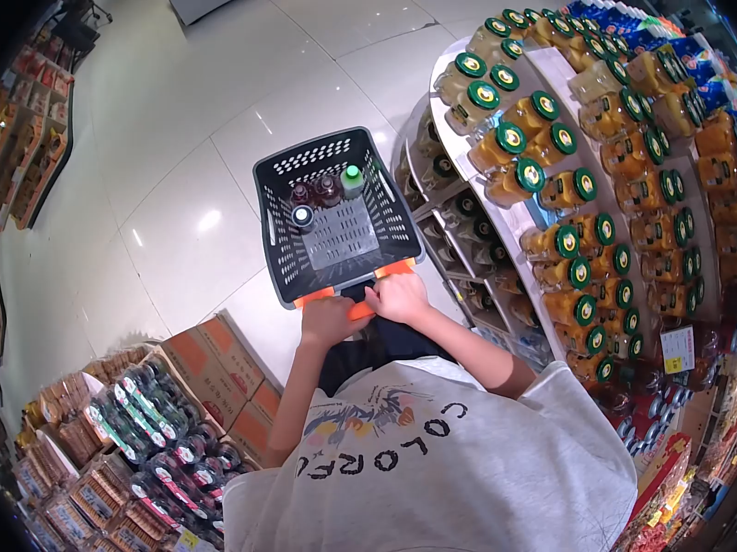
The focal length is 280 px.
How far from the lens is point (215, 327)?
1.158 meters

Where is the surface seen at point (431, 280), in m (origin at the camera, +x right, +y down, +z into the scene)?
(0.312, 0.021, 1.385)

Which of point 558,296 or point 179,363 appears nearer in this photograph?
point 558,296

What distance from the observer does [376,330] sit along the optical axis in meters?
0.541

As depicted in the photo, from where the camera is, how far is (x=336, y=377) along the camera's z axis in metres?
0.490

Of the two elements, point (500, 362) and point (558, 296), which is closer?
point (500, 362)

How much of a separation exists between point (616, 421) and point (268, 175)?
1.288 metres

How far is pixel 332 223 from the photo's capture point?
1239 millimetres

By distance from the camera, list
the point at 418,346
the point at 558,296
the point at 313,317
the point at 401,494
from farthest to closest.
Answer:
1. the point at 558,296
2. the point at 418,346
3. the point at 313,317
4. the point at 401,494

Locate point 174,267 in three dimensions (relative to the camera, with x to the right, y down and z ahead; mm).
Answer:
(-1063, -57, 1278)

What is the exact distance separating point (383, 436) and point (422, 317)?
225mm

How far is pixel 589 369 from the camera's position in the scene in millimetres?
543

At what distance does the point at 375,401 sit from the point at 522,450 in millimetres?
193

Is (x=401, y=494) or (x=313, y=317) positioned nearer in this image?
(x=401, y=494)

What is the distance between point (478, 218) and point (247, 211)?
3.692 feet

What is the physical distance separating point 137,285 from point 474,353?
1.738 meters

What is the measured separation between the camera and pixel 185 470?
0.596 m

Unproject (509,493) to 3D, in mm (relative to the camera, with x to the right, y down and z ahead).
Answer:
(96, 152, 134)

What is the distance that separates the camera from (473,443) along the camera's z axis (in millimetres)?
188

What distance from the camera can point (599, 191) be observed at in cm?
45.6

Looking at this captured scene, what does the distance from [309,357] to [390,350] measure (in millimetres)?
143

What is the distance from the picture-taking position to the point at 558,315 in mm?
567

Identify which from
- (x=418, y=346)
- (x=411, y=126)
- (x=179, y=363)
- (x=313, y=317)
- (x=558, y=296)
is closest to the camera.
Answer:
(x=313, y=317)
